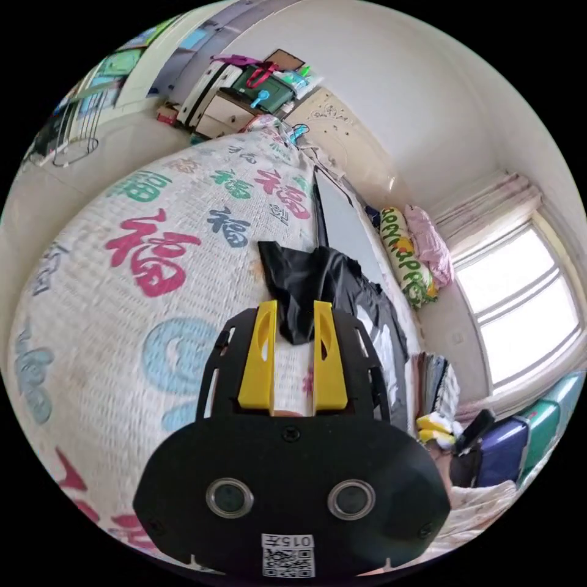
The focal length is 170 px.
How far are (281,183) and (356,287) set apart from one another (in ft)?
1.64

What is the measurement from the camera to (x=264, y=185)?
497 millimetres

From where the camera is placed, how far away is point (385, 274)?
44.37 inches

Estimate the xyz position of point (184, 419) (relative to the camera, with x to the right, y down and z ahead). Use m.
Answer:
(-0.129, 0.139, 0.147)

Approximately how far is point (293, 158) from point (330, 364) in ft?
4.26

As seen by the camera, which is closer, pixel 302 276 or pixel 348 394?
pixel 348 394

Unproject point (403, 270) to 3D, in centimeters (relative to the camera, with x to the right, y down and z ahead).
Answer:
(104.8, -28.3, 145.8)

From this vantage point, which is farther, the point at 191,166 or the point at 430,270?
the point at 430,270

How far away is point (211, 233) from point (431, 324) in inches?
87.95

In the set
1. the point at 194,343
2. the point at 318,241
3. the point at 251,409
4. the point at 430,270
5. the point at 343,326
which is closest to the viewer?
the point at 251,409

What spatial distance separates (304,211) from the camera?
1.971 ft

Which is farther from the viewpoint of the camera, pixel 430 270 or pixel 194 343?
pixel 430 270

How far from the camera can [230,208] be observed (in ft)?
1.11

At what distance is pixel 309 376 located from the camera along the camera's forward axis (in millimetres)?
314

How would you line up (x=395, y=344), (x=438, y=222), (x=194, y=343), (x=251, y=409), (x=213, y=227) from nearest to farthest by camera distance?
(x=251, y=409) → (x=194, y=343) → (x=213, y=227) → (x=395, y=344) → (x=438, y=222)

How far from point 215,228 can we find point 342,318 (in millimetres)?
299

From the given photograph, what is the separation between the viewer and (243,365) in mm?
75

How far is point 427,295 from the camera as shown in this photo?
1.59 metres

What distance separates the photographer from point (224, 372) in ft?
0.23

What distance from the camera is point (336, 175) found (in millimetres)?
1505

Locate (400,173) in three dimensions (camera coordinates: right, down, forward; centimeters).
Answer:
(142.4, -171.5, 169.7)

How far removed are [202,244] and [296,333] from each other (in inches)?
8.89

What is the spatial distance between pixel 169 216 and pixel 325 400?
1.102 ft
